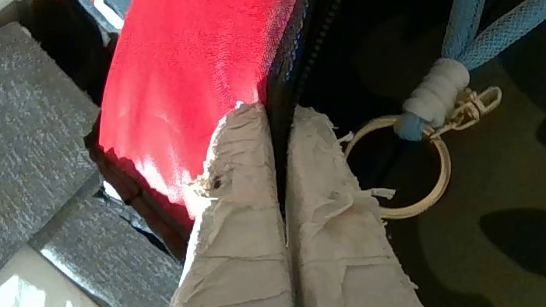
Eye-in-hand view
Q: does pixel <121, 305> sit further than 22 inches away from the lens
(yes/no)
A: yes
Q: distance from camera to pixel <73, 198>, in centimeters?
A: 75.2 centimeters
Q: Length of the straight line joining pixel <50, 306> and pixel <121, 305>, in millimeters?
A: 107 millimeters
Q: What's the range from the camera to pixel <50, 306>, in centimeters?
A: 74.5 centimeters
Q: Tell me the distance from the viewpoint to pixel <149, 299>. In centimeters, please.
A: 80.6 centimeters
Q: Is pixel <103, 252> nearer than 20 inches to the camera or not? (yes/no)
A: no
